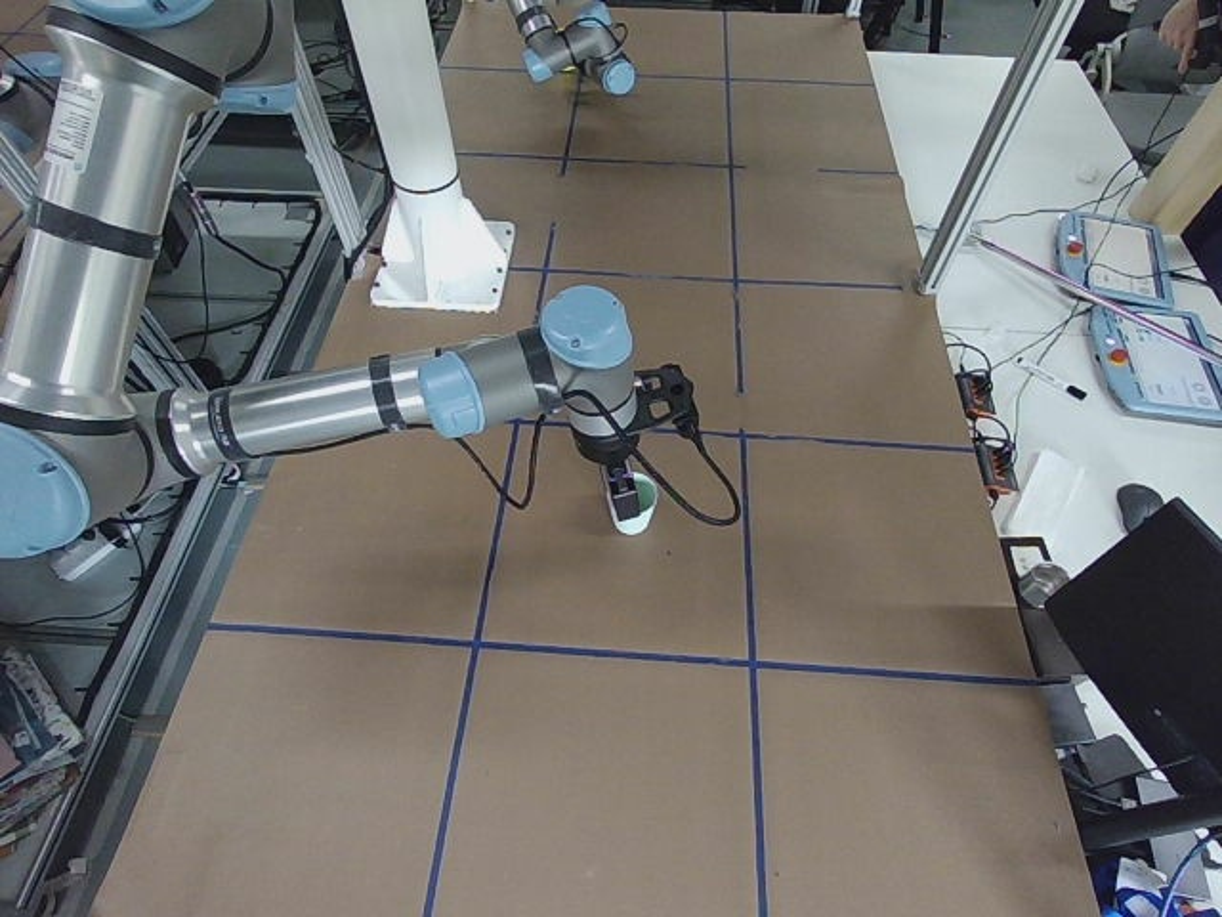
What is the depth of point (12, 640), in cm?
176.3
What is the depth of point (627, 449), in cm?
75.5
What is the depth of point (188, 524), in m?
1.953
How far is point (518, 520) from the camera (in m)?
1.142
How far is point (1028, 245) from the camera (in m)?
1.695
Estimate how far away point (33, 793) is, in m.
1.512
